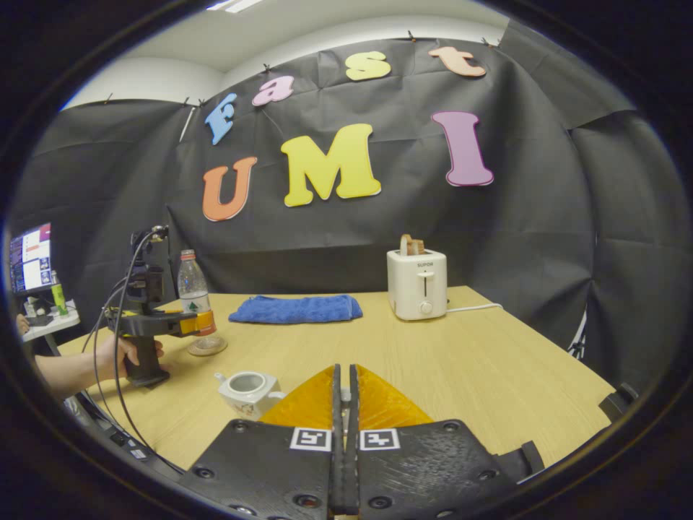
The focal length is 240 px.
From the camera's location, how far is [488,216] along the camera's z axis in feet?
1.943

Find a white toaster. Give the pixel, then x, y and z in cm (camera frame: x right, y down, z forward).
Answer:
(417, 285), at (15.4, 6.2, 47.7)

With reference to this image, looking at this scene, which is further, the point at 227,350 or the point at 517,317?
the point at 517,317

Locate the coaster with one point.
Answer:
(207, 347)

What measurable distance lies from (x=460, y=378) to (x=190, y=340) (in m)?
0.546

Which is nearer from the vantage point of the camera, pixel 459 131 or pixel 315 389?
pixel 315 389

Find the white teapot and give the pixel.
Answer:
(244,388)

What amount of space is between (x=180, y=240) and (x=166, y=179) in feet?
1.428

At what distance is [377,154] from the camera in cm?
68.5

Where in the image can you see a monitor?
(31, 256)

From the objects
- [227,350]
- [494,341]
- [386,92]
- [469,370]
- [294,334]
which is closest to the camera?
[469,370]

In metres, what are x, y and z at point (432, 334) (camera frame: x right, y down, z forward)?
(0.169, 0.165, 0.407)

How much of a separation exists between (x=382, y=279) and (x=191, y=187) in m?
1.062

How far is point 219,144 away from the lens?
915 millimetres

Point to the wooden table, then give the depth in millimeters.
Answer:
(484, 375), 239 millimeters

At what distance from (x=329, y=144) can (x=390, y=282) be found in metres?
0.590

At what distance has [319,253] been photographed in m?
0.777

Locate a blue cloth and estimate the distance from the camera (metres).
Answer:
(296, 309), 0.588 metres

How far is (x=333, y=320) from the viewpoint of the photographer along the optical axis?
530mm

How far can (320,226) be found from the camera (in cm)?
77.2

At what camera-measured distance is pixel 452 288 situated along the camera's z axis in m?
0.695

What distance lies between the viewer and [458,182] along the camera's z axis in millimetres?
589

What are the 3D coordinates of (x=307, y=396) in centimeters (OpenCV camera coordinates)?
(-2.0, 7.7, 9.5)
